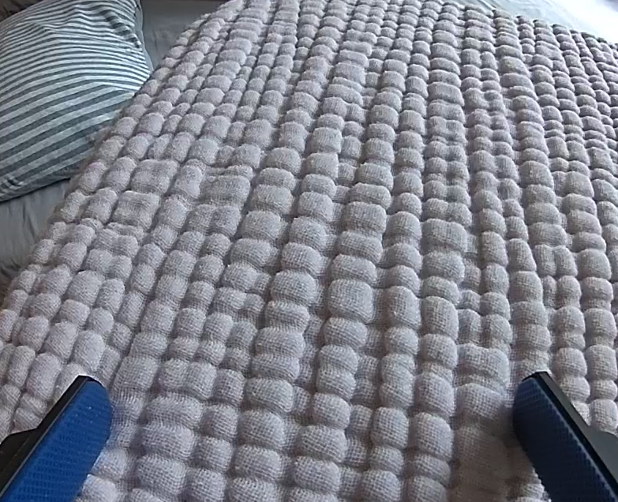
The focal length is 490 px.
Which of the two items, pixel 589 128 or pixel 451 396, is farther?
pixel 589 128

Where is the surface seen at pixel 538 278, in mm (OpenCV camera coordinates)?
(65, 8, 127)

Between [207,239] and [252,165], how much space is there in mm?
32

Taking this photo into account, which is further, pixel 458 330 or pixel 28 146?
pixel 28 146

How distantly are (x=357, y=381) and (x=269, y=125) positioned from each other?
0.095 metres

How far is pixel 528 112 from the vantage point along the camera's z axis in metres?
0.169

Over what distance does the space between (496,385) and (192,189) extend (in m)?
0.103

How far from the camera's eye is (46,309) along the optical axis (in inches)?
4.79

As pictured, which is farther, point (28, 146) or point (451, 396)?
point (28, 146)

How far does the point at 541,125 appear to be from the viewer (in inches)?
6.53

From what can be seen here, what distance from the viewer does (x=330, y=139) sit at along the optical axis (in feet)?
0.519

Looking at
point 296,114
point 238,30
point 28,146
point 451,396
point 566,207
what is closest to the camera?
point 451,396

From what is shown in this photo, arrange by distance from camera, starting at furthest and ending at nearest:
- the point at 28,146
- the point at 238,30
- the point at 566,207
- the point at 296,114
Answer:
the point at 28,146, the point at 238,30, the point at 296,114, the point at 566,207

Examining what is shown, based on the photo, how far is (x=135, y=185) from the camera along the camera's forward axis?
0.485 feet

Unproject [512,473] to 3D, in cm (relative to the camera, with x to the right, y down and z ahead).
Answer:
(4.7, 5.1, 9.6)

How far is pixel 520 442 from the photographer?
100 mm

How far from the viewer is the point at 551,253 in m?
0.132

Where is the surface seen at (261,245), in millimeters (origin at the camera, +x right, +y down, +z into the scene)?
(-13, -1, 134)

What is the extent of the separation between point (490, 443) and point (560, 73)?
16.9 centimetres

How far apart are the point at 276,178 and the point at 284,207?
0.039ft

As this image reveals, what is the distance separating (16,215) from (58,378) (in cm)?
65.9

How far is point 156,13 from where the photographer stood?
3.298 feet

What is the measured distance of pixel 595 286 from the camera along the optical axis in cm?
12.5
